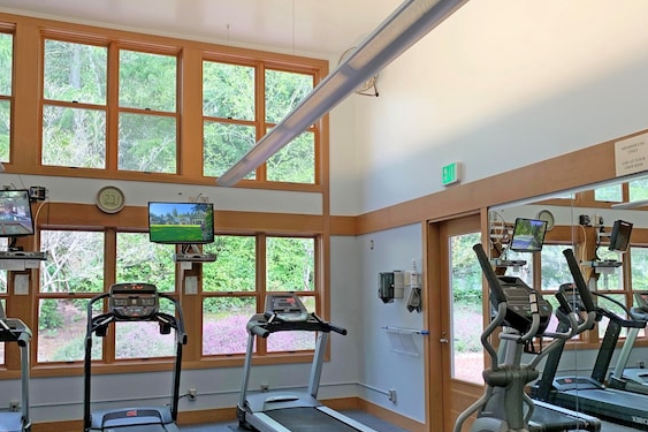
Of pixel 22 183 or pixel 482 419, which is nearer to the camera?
pixel 482 419

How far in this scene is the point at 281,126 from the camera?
5.35 m

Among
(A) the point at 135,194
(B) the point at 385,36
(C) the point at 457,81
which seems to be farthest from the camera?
(A) the point at 135,194

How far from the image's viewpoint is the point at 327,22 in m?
7.66

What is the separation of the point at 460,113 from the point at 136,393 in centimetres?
513

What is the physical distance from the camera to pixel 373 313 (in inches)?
324

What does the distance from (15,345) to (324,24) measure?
542 cm

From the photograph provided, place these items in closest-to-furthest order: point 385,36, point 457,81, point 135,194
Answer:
point 385,36 → point 457,81 → point 135,194

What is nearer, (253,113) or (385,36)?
(385,36)

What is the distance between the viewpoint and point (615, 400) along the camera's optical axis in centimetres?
429

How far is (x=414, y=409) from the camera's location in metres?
7.09

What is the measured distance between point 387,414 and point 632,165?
15.3 ft

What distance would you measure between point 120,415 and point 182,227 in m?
2.29

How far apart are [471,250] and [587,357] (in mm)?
2002

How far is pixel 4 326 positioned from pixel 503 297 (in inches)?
196

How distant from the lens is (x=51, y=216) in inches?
286

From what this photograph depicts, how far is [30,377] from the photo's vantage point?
7.01m

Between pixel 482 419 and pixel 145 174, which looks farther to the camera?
pixel 145 174

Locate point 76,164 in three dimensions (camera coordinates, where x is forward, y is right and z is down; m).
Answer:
(7.58, -3.14, -0.66)

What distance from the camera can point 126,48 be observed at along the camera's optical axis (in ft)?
26.1

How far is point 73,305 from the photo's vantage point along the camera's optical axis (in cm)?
741

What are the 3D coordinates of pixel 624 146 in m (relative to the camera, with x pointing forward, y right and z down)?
(4.39, 2.16, -0.50)

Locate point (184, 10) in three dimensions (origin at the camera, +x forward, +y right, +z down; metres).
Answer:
(7.38, -1.71, -2.52)
